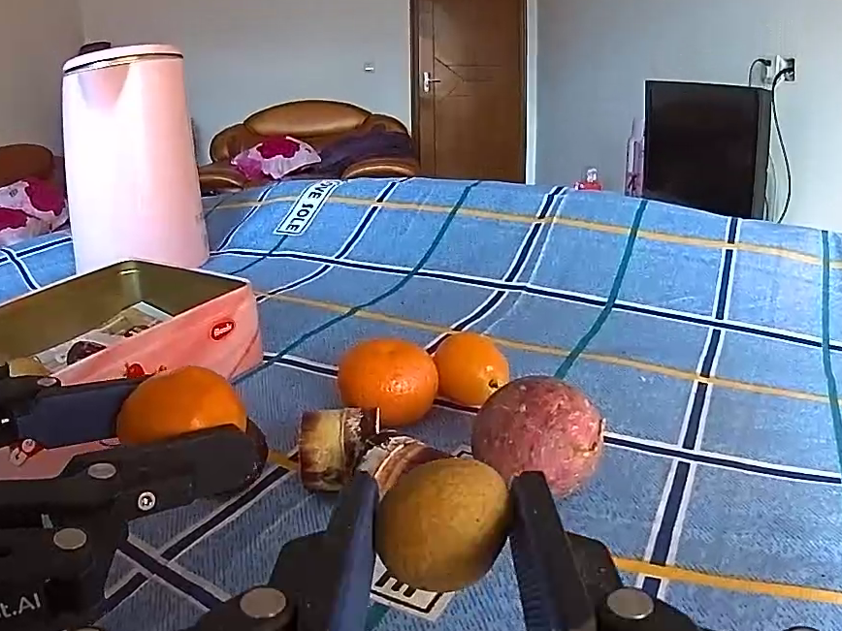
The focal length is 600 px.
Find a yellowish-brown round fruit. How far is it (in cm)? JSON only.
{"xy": [444, 523], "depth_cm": 10.6}
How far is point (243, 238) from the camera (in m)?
0.571
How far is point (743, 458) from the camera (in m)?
0.241
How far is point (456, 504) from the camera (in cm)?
10.8
